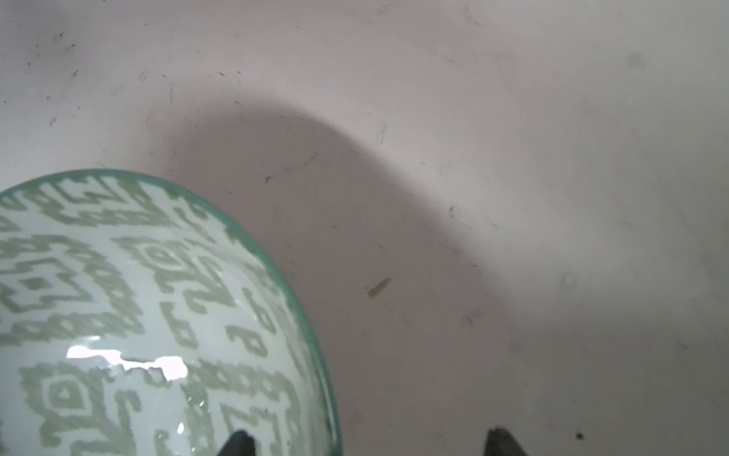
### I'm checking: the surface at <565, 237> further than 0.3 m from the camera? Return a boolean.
false

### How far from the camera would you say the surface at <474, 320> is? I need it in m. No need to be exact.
about 0.14 m

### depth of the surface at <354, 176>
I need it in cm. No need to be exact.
about 15 cm

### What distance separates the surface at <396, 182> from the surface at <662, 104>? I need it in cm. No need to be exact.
about 8 cm

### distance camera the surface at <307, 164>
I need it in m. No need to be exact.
about 0.15 m

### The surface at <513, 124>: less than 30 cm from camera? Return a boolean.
true

